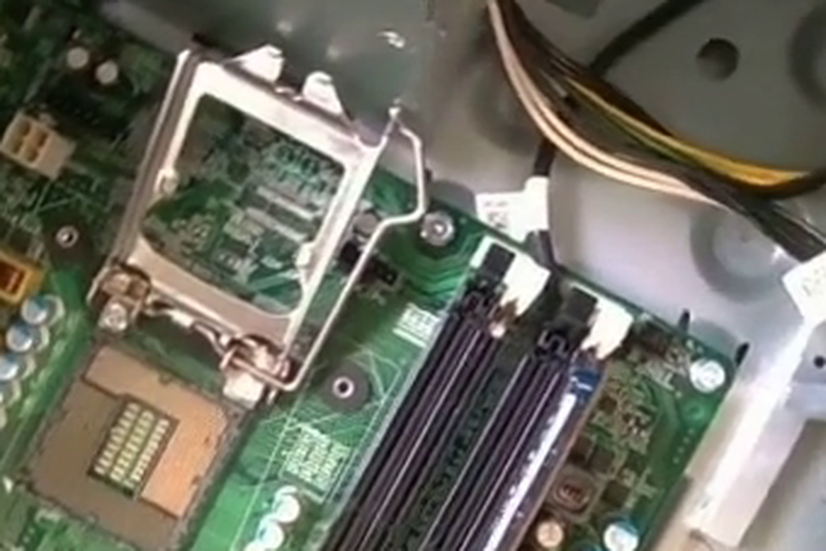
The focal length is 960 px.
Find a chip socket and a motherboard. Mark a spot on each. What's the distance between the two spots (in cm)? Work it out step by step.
Chip socket: pixel (132, 447), depth ≈ 22.7 cm
Motherboard: pixel (74, 464), depth ≈ 22.6 cm
Gap across the image ≈ 1.4 cm
Depth gap = 22.7 - 22.6 = 0.1 cm
Total distance = sqrt(gap across the image^2 + depth gap^2) = sqrt(1.4^2 + 0.1^2) = 1.4 cm
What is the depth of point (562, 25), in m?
0.233
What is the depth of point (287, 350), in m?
0.216
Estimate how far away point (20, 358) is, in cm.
22.5
